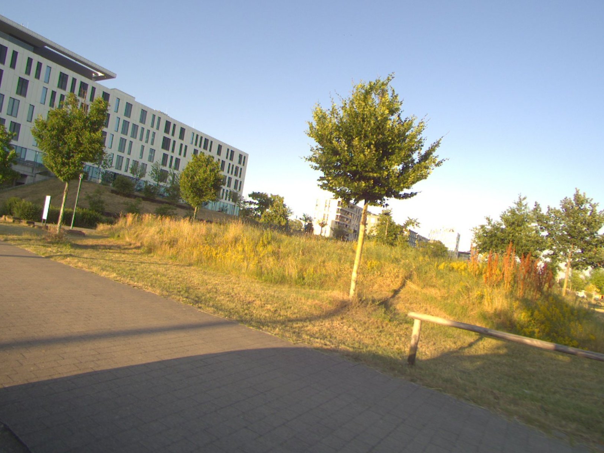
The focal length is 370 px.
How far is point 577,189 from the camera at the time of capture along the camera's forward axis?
819 inches

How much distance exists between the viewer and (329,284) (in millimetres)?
11373

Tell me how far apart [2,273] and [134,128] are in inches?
3236

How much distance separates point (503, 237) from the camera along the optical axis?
2946 cm

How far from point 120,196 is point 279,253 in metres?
44.8

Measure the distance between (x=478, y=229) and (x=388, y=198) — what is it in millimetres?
23700

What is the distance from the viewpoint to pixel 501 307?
8883 mm

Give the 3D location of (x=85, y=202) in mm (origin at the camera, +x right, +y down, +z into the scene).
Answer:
(-25137, -2636, 44349)

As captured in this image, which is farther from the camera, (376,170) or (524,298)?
(524,298)

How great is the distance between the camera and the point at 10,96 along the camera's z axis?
197 feet

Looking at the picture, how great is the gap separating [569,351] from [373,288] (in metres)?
4.84

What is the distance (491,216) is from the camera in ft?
94.6

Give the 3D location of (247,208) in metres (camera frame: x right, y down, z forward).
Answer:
(-11.00, -3.57, 76.28)

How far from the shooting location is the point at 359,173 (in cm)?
805

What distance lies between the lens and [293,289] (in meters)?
11.0

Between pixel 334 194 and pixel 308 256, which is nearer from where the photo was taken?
pixel 334 194

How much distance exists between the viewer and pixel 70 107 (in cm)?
1473

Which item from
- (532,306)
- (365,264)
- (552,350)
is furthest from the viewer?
(365,264)

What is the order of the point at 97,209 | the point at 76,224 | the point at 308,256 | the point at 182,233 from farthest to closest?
the point at 97,209 → the point at 76,224 → the point at 182,233 → the point at 308,256

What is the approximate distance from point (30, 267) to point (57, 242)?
6027 millimetres

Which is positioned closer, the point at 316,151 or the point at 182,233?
the point at 316,151

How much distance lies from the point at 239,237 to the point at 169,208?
35600 millimetres

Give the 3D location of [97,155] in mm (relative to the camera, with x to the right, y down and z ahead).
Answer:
(-7667, -2559, 14320)
